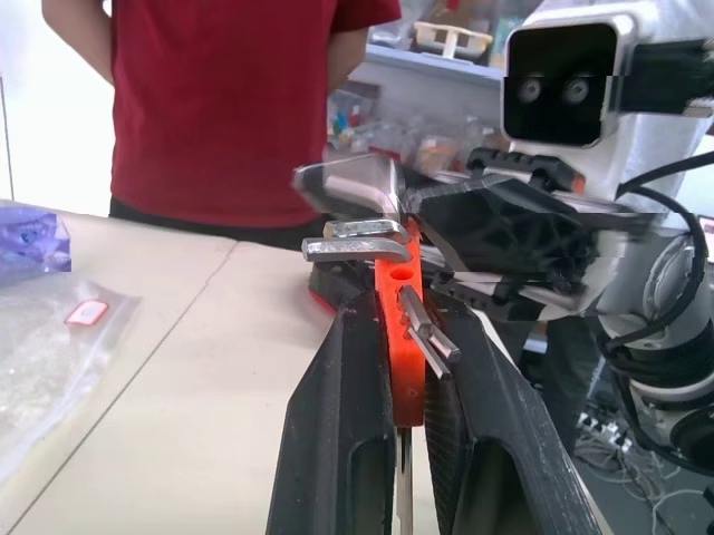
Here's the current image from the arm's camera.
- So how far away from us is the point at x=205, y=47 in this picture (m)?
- 0.632 meters.
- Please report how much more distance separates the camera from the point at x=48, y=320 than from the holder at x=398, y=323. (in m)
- 0.320 meters.
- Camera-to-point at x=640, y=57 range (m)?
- 0.137 meters.
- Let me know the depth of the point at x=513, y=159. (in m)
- 0.162 meters.
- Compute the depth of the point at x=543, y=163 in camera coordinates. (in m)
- 0.155 meters.
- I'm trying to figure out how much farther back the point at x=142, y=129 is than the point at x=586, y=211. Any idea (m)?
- 0.550 meters.
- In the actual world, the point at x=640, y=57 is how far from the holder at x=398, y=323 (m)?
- 0.128 meters.
